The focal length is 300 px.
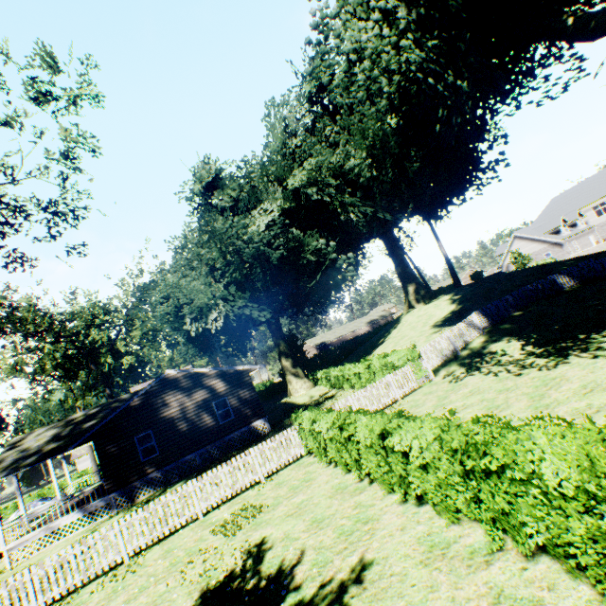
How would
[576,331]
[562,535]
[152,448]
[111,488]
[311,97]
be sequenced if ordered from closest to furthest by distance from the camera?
[562,535], [576,331], [111,488], [152,448], [311,97]

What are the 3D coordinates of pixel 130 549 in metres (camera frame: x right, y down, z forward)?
(-5.90, 8.42, 10.34)

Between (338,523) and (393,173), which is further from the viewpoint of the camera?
(393,173)

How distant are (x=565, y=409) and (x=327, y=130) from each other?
3232 centimetres

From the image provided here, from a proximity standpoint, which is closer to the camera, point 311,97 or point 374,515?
point 374,515

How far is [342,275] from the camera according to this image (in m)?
26.3

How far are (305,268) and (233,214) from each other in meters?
10.3

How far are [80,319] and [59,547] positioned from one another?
2705 centimetres

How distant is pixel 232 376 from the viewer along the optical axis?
22.0 metres

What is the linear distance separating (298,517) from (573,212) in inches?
2492

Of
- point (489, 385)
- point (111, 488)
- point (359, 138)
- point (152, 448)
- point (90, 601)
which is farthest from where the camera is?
point (152, 448)

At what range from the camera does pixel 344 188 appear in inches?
1288

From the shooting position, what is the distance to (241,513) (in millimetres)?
10203

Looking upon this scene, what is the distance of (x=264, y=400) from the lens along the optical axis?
46.2m

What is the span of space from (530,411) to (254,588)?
8.37 metres

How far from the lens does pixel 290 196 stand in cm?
2586

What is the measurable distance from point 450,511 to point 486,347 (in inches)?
527

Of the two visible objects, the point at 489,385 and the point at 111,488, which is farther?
the point at 111,488

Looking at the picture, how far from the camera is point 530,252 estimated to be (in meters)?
49.6

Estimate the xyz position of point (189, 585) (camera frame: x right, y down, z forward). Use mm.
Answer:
(-2770, 6920, 7418)

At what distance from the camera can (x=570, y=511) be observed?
11.8 ft

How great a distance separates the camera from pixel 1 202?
43.5ft

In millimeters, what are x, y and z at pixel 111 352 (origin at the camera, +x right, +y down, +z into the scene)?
(-23908, 6198, 37781)
